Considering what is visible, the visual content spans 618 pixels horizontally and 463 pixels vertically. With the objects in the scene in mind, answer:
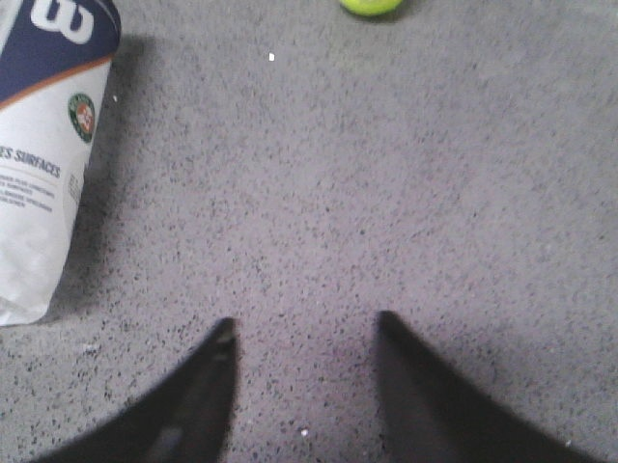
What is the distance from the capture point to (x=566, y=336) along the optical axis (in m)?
0.269

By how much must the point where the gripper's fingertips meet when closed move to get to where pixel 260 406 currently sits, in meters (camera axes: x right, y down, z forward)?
(-0.027, 0.064, 0.131)

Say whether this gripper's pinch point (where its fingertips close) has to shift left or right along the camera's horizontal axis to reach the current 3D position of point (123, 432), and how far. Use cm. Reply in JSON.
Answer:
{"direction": "left", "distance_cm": 2.9}

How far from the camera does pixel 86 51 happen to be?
29.2 cm

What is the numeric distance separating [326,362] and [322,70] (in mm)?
218

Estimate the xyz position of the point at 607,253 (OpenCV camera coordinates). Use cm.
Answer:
(18.5, 2.0, 29.4)

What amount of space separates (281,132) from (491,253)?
15.9 centimetres

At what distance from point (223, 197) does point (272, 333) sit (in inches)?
3.74

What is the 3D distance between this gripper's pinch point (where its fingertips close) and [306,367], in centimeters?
14.9

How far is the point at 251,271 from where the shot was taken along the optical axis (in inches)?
11.15

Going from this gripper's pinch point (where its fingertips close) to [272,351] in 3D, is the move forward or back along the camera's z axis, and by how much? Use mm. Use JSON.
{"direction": "forward", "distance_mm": 145}

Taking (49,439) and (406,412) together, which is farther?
(49,439)

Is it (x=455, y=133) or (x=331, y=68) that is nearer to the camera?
(x=455, y=133)

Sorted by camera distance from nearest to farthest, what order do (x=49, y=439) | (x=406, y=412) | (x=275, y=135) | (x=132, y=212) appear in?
(x=406, y=412) → (x=49, y=439) → (x=132, y=212) → (x=275, y=135)

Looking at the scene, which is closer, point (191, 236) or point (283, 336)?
point (283, 336)

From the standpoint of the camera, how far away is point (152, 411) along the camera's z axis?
74 millimetres

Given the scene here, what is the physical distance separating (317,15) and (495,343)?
286mm

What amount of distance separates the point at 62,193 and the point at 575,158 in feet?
1.063

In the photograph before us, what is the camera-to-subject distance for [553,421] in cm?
24.7

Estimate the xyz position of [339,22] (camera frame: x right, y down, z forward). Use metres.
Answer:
(0.027, -0.162, 0.391)

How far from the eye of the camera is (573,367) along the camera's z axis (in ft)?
0.854

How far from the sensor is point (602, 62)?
375mm

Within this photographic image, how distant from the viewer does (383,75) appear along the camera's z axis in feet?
1.190

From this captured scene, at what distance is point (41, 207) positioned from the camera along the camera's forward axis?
24.0 centimetres

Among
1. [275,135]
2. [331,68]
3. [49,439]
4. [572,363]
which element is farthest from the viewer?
[331,68]

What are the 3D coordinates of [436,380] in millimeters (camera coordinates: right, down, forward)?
(23, 28, 83)
